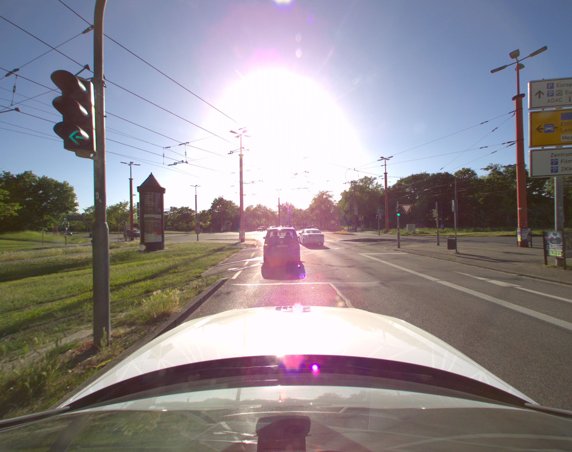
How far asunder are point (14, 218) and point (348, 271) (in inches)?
2228

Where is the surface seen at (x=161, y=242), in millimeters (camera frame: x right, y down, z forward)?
(-9053, 1240, 15043)

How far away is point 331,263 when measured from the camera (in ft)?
30.6

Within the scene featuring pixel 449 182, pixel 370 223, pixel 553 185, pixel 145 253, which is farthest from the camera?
pixel 370 223

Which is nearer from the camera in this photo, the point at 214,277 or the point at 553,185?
the point at 214,277

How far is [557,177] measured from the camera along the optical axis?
8.68 metres

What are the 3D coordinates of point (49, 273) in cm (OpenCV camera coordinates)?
(-878, 174, 783)

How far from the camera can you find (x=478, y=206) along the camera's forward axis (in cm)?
4484

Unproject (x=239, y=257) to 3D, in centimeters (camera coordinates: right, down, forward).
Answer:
(-277, 181, 1186)

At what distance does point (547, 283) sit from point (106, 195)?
1004 centimetres

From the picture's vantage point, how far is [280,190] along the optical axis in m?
64.7

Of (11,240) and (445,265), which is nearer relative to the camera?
(445,265)

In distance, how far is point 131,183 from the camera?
115 feet

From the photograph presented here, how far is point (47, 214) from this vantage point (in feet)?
143

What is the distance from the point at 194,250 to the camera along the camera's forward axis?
15201 mm

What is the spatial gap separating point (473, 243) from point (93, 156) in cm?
2341

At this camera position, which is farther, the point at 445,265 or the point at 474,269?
the point at 445,265

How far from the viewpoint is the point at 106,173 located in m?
2.83

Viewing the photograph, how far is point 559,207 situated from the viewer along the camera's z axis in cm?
4230

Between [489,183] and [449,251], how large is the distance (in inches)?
2064

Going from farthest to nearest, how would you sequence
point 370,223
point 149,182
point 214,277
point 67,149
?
point 370,223 > point 149,182 > point 214,277 > point 67,149

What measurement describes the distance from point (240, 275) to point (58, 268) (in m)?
7.53

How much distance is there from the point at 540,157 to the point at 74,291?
14624mm
